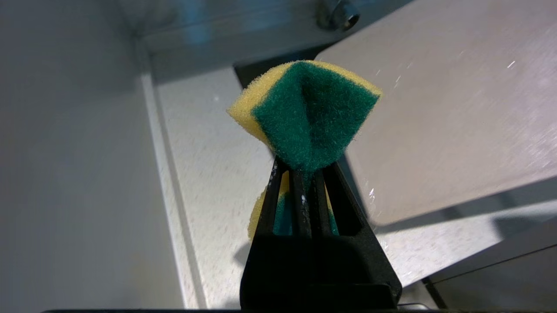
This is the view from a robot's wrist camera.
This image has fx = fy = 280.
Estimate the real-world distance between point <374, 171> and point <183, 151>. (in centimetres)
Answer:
31.4 centimetres
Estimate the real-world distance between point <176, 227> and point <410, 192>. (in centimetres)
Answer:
31.2 centimetres
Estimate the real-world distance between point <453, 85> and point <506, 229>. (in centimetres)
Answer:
24.9 centimetres
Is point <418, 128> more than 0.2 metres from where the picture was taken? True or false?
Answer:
true
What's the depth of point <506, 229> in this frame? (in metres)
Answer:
0.429 metres
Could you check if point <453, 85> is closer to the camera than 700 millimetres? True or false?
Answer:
true
